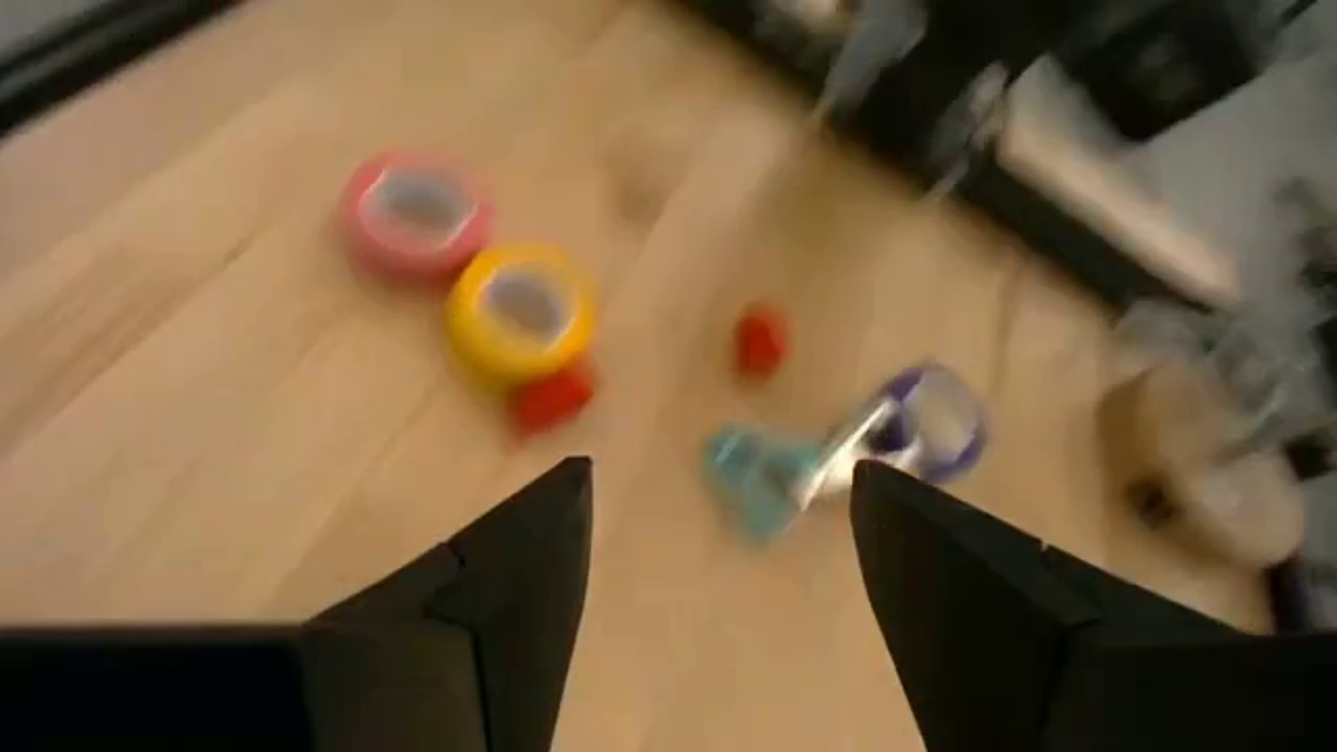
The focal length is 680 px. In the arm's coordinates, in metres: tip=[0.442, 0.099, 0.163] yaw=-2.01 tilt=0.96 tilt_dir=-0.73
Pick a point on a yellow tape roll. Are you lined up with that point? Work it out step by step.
Yellow tape roll: at (517, 303)
Where the gripper would land if it went straight down: (508, 653)
Gap right in the image: about -0.017 m
Gap up in the image: about 0.142 m
Image right, in the arm's axes = (cos(yaw), sin(yaw)) = (cos(-2.01), sin(-2.01)) = (-0.425, -0.905)
Image up, in the arm's axes = (-sin(yaw), cos(yaw)) = (0.905, -0.425)
Move = gap right * image right + gap up * image up = -0.017 * (-0.425, -0.905) + 0.142 * (0.905, -0.425) = (0.136, -0.045) m
Goal = tip + move = (0.442, 0.099) + (0.136, -0.045) = (0.578, 0.054) m
Distance to move = sqrt(0.136^2 + (-0.045)^2) = 0.143 m
Lined up (within 0.02 m)? 0.143 >= 0.02, so no
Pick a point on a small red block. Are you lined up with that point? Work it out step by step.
Small red block: at (550, 400)
Where the gripper would land if it went straight down: (508, 653)
Gap right in the image: about 0.002 m
Gap up in the image: about 0.097 m
Image right, in the arm's axes = (cos(yaw), sin(yaw)) = (cos(-2.01), sin(-2.01)) = (-0.425, -0.905)
Image up, in the arm's axes = (-sin(yaw), cos(yaw)) = (0.905, -0.425)
Move = gap right * image right + gap up * image up = 0.002 * (-0.425, -0.905) + 0.097 * (0.905, -0.425) = (0.087, -0.043) m
Goal = tip + move = (0.442, 0.099) + (0.087, -0.043) = (0.529, 0.056) m
Distance to move = sqrt(0.087^2 + (-0.043)^2) = 0.097 m
Lined up (within 0.02 m)? 0.097 >= 0.02, so no
